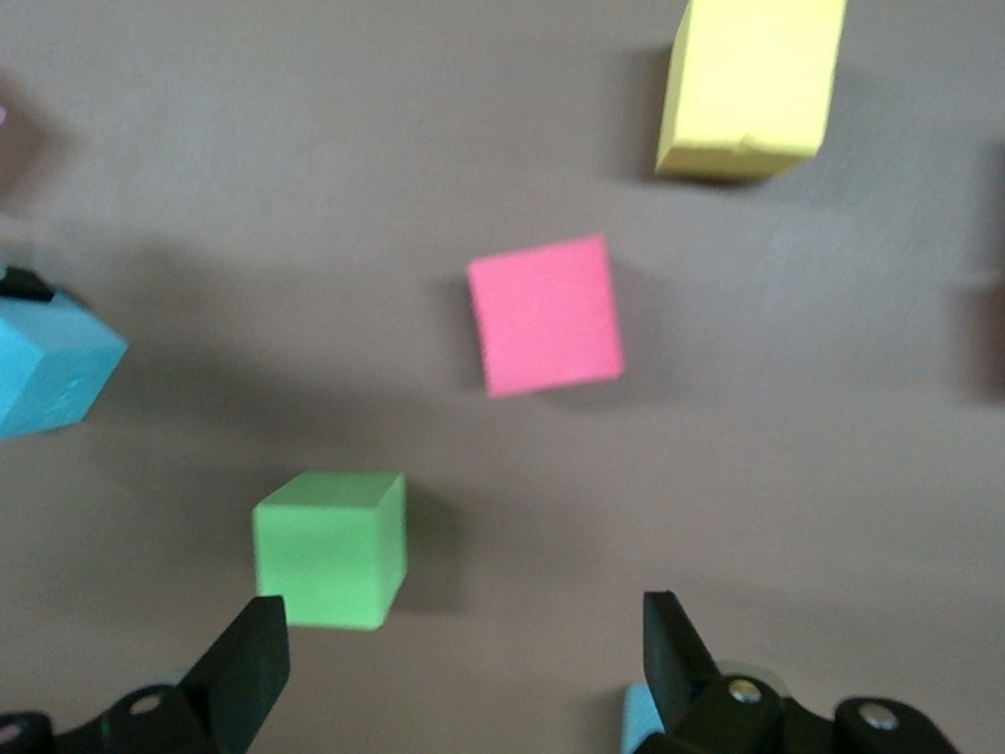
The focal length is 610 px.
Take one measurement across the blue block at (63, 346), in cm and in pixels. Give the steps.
True span ~ 7.6 cm
Endpoints: (63, 294), (63, 426)
Span in pixels = 426 - 294 = 132 px
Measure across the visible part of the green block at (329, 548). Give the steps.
True span ~ 7.9 cm
Endpoints: (329, 473), (329, 625)
Span in pixels = 625 - 473 = 152 px
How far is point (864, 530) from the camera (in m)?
0.313
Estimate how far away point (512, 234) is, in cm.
31.7
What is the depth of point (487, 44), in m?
0.309
